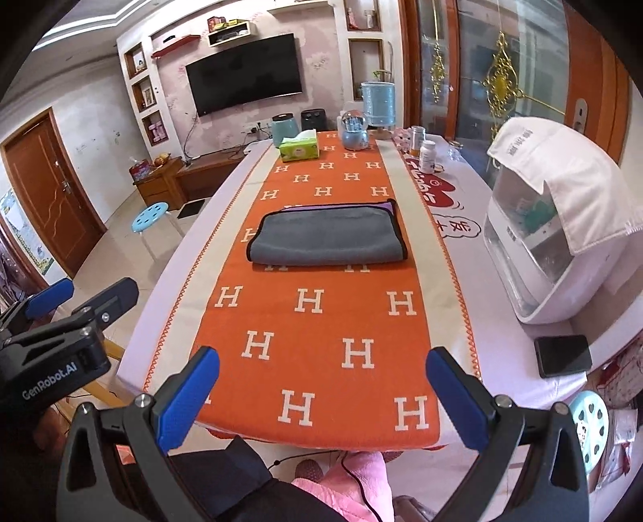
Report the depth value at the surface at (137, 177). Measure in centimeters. 190.9 cm.
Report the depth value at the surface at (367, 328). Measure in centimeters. 35.8 cm.
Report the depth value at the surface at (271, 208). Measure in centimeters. 60.7 cm.
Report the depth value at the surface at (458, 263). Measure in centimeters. 42.4 cm.
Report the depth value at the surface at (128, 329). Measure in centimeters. 129.8 cm.
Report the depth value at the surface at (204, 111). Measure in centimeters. 188.2 cm.
